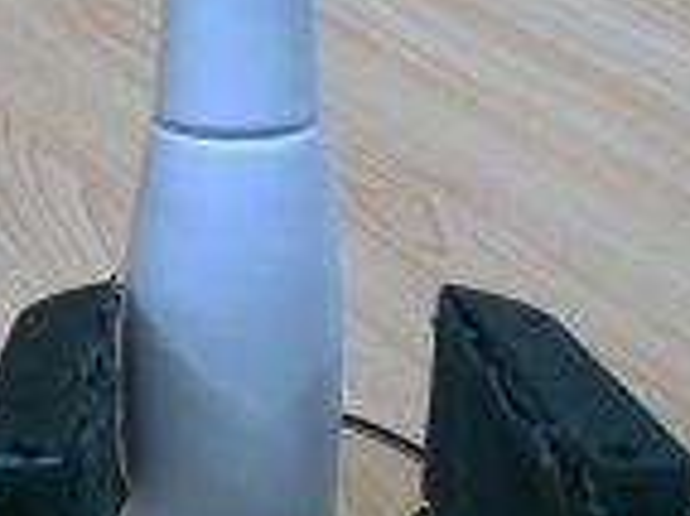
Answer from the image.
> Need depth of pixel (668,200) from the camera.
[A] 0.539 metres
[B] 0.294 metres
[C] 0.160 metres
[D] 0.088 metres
B
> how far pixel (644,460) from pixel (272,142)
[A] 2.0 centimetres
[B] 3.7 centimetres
B
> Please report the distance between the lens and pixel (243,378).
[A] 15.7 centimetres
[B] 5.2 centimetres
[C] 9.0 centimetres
C
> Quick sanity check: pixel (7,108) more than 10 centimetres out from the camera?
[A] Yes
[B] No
A
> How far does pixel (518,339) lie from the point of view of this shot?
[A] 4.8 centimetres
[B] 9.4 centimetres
B
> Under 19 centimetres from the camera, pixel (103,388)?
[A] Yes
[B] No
A
